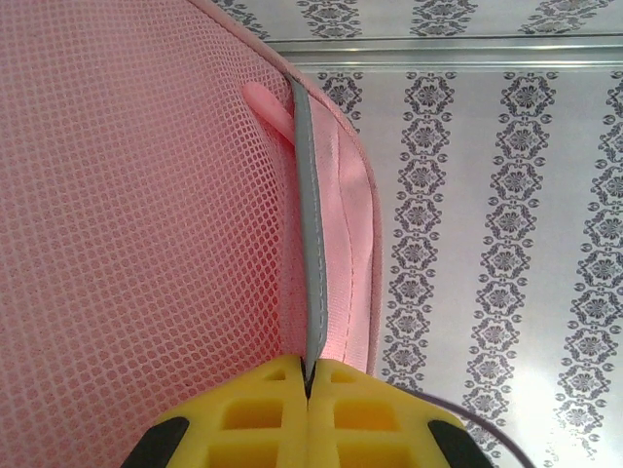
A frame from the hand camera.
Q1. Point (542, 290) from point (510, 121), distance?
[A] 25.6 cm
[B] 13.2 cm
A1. [A] 25.6 cm

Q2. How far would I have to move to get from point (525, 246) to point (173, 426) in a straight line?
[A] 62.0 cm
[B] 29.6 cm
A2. [A] 62.0 cm

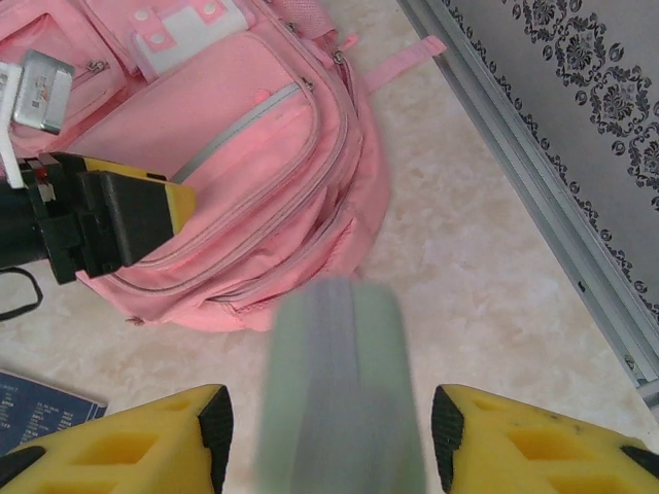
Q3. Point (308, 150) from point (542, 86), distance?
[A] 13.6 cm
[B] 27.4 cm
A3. [B] 27.4 cm

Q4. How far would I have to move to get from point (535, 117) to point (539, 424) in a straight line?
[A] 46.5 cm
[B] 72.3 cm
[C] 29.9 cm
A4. [A] 46.5 cm

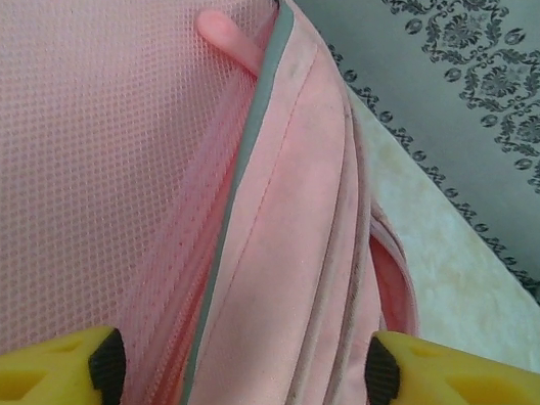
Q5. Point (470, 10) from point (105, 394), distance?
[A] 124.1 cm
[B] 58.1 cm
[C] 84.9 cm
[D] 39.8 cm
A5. [D] 39.8 cm

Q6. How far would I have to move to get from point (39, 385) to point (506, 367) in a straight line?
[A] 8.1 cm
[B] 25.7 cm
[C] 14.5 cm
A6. [A] 8.1 cm

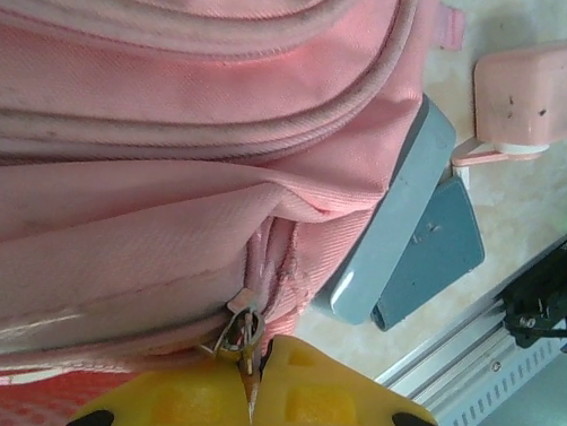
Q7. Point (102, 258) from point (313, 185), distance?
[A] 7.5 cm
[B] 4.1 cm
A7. [B] 4.1 cm

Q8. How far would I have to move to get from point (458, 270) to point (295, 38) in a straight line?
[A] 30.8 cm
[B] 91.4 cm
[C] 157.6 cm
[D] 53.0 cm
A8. [A] 30.8 cm

